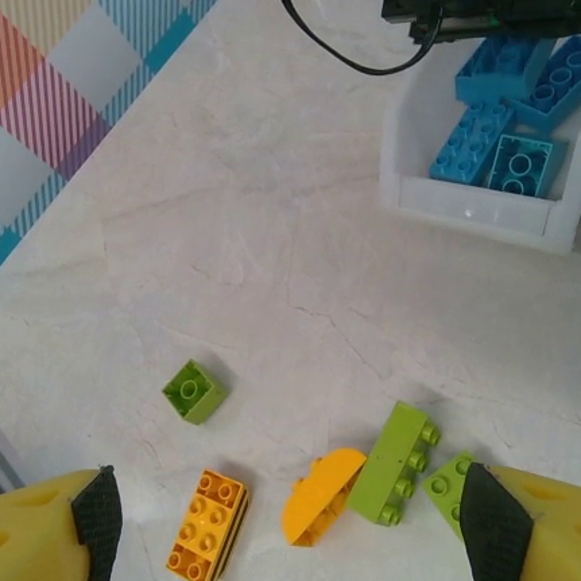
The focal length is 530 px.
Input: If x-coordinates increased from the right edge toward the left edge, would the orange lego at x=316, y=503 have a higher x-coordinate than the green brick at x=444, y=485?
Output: yes
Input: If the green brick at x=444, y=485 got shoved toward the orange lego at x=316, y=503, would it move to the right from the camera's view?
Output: no
